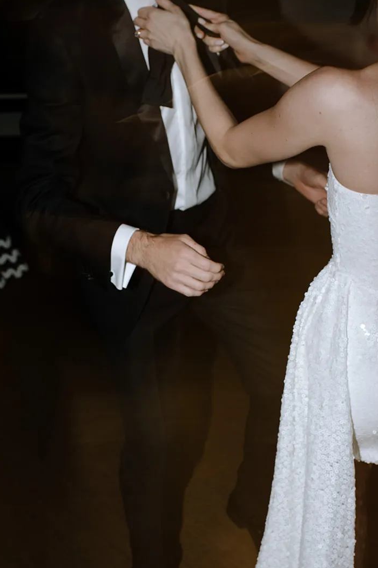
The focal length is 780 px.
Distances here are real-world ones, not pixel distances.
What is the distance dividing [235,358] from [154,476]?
0.98ft

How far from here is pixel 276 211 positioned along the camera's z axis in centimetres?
236

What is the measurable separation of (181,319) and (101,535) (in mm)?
587

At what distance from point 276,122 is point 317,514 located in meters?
0.57

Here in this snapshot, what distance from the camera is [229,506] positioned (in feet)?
6.07

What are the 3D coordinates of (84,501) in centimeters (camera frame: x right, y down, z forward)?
(-26, 54, 193)

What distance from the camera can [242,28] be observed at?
59.6 inches

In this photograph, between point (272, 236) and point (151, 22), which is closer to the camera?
point (151, 22)

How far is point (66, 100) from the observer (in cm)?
130

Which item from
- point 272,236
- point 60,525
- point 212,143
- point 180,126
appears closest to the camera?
point 212,143

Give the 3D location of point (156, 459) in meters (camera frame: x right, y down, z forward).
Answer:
(-0.06, 0.35, 1.54)

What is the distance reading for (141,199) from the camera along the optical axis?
1.40 meters

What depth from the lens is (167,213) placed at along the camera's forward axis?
142cm

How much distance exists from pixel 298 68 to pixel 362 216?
1.43ft

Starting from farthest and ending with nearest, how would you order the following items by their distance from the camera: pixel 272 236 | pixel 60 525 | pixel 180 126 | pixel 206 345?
pixel 206 345 → pixel 272 236 → pixel 60 525 → pixel 180 126

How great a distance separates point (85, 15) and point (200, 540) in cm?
115

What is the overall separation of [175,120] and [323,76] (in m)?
0.50

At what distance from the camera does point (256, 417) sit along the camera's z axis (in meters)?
1.69

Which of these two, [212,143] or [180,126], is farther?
[180,126]

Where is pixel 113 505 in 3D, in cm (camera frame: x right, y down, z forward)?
(-19, 55, 191)

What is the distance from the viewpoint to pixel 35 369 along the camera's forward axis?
260 centimetres

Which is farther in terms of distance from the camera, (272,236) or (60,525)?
(272,236)

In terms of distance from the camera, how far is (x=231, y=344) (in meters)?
1.61
